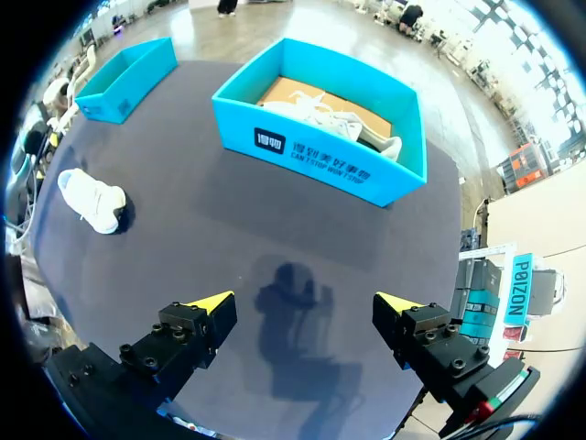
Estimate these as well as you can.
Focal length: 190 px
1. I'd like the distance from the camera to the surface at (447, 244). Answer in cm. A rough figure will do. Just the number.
43
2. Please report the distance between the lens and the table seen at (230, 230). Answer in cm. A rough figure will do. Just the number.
33
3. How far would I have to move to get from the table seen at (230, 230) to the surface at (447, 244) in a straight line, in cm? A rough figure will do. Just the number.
54
